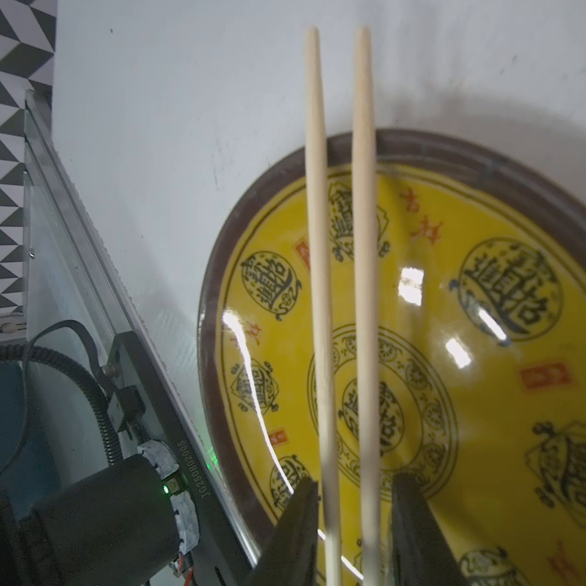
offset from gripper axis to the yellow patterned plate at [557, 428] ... Right 48 mm / up 34 mm
